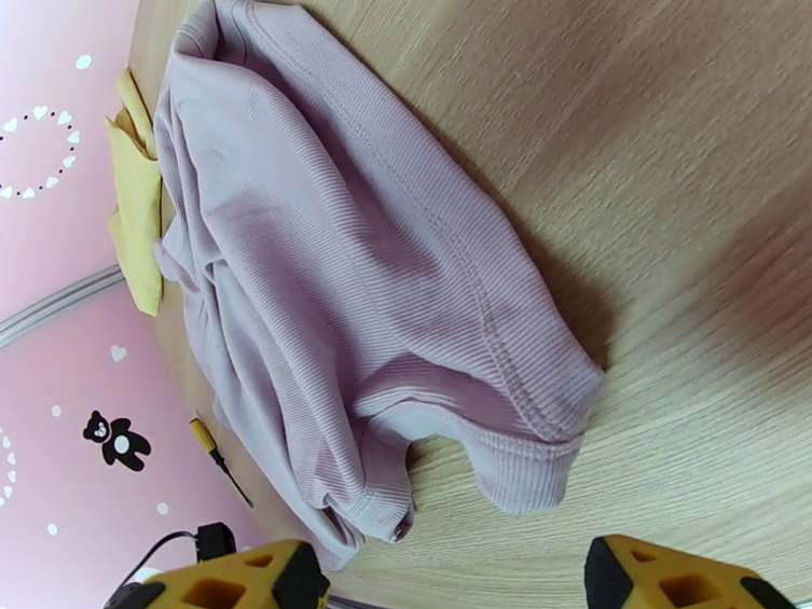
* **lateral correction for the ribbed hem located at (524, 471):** 2cm right
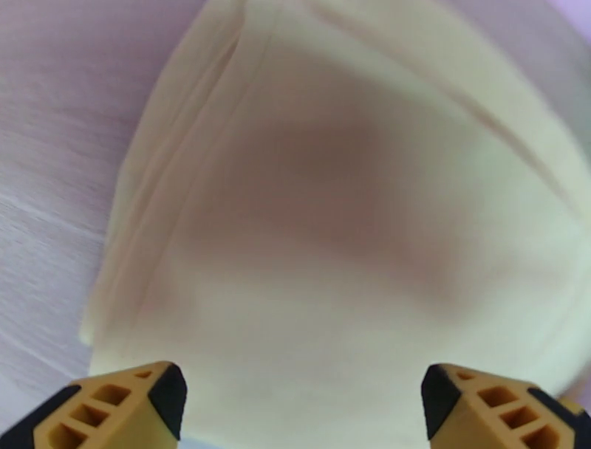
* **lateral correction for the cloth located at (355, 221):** 2cm right
